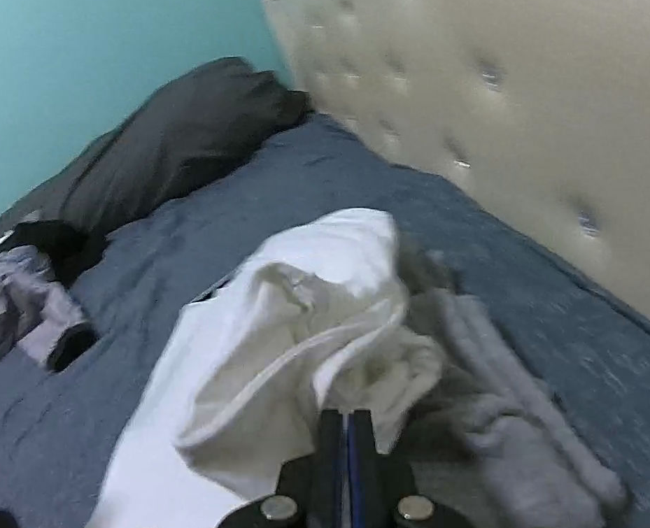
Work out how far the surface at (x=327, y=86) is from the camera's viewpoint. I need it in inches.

33.0 inches

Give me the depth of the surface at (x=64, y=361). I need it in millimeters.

544 millimeters

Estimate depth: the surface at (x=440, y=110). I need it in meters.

0.428 meters

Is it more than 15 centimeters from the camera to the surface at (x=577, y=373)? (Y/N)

Y

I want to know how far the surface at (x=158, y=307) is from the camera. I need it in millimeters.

582 millimeters

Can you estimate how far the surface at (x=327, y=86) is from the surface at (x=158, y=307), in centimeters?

55.0 centimeters

